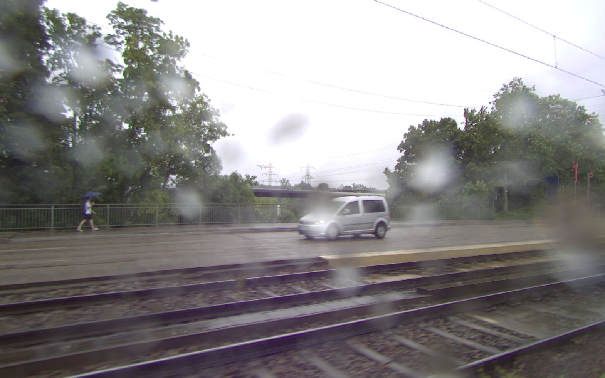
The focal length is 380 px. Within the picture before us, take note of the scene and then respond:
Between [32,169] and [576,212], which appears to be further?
[576,212]

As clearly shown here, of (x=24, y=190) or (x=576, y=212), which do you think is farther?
(x=576, y=212)

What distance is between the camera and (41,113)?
1787 centimetres

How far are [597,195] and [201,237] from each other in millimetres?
66489

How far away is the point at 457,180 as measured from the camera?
39.7 metres

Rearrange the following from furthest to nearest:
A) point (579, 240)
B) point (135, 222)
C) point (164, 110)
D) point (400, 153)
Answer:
point (400, 153) → point (164, 110) → point (135, 222) → point (579, 240)

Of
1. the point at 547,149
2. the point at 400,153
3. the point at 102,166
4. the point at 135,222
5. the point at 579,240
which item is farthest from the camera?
the point at 400,153

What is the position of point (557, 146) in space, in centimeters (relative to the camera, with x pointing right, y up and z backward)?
(2627, 419, -4091)

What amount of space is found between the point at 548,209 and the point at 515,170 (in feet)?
22.9

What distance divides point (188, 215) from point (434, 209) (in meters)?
24.9

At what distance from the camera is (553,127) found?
43.1 m

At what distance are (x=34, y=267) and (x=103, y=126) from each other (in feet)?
62.6

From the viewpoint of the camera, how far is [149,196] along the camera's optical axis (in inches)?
902

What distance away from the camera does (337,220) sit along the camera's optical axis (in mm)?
15680

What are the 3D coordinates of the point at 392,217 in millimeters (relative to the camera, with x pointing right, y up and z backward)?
(4085, -1283, -17540)

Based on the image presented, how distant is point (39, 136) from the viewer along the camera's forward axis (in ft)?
57.4

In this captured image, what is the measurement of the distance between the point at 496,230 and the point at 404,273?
14.2 meters

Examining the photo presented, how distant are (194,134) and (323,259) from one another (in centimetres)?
1989

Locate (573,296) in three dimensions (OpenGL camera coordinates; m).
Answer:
(4.88, -1.86, -7.07)

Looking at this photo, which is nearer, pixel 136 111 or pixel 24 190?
pixel 24 190

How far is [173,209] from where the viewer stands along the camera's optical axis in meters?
23.6

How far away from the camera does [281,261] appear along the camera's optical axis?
28.6 feet

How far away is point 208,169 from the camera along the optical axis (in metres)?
27.0
